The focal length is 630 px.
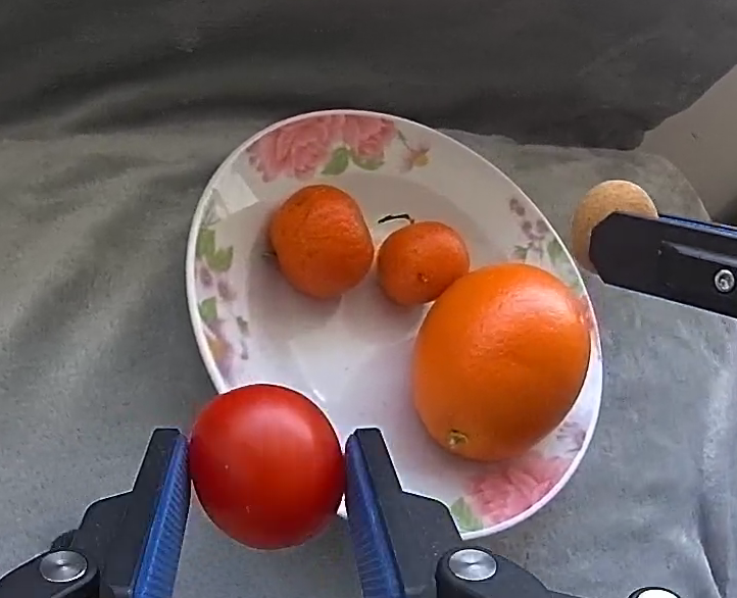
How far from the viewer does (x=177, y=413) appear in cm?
20.2

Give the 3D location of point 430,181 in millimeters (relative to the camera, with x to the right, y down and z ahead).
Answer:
(29, -53, 281)

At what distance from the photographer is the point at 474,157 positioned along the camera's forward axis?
28.5cm

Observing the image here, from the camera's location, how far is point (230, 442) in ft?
0.359

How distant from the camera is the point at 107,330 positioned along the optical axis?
0.665 feet

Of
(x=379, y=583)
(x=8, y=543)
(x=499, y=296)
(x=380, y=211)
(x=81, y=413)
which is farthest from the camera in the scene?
(x=380, y=211)

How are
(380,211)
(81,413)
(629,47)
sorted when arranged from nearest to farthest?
1. (81,413)
2. (380,211)
3. (629,47)

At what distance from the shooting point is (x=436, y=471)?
0.220m

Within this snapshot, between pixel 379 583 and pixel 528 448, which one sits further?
pixel 528 448

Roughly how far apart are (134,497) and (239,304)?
12.2cm

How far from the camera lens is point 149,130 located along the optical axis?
26.3cm

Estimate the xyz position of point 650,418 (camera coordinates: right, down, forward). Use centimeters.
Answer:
(14.9, 6.2, 30.1)

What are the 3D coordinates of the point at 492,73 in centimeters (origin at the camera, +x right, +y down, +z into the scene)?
(7.2, -12.3, 33.0)

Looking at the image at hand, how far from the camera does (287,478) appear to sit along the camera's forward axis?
10.9 centimetres

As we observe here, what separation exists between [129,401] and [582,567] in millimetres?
196

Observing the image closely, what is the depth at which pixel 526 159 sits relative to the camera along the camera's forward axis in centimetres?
35.6

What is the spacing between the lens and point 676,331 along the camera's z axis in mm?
348

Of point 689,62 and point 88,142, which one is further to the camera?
point 689,62

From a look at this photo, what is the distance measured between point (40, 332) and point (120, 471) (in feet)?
0.180

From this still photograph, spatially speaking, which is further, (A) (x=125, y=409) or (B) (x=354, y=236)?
(B) (x=354, y=236)

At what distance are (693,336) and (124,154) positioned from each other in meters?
0.334

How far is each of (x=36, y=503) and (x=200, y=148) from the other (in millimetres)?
160

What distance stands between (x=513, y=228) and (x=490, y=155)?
7.4 cm
